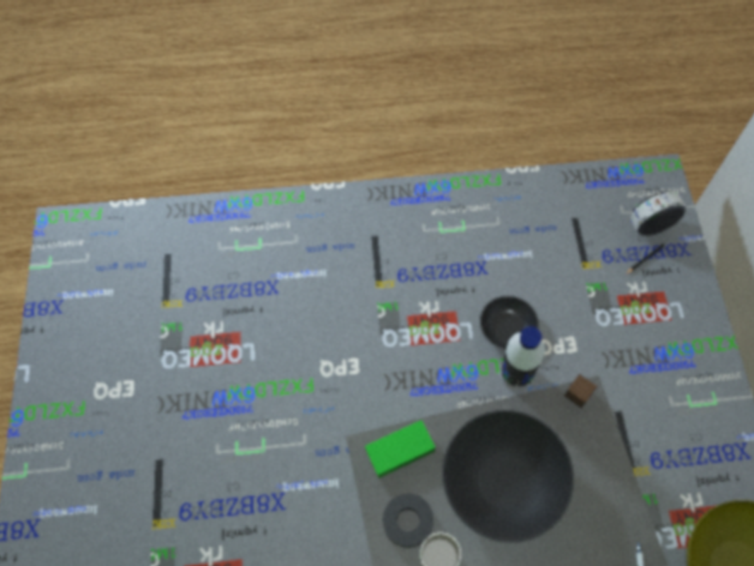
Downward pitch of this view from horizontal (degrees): 63
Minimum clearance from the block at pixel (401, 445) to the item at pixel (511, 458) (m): 0.027
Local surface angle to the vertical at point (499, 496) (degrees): 90
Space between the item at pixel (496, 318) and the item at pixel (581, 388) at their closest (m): 0.086
